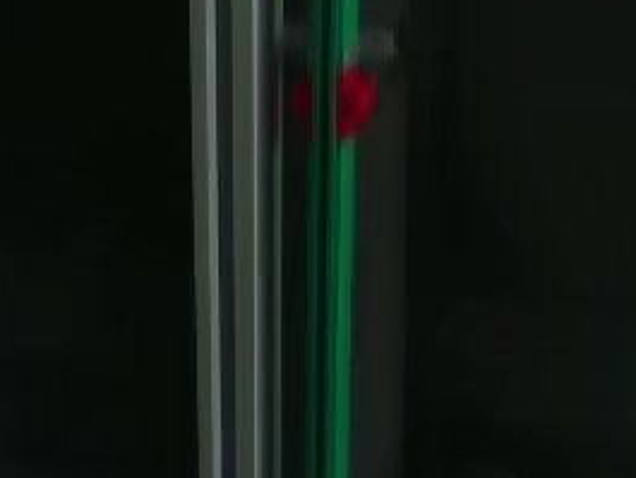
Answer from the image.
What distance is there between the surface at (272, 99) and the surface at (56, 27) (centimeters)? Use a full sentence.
The actual distance between the surface at (272, 99) and the surface at (56, 27) is close to 34.9 cm.
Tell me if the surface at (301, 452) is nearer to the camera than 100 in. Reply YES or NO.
YES
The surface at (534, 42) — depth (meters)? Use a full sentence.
Along the camera's viewing axis, the surface at (534, 42) is 2.071 m out.
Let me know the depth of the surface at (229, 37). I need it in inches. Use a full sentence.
The camera is separated from the surface at (229, 37) by 73.7 in.
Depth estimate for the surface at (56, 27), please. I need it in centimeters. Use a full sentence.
In this image, the depth of the surface at (56, 27) is roughly 205.2 cm.
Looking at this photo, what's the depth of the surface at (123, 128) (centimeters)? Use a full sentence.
Seen from the camera, the surface at (123, 128) lies at a depth of 205.9 cm.
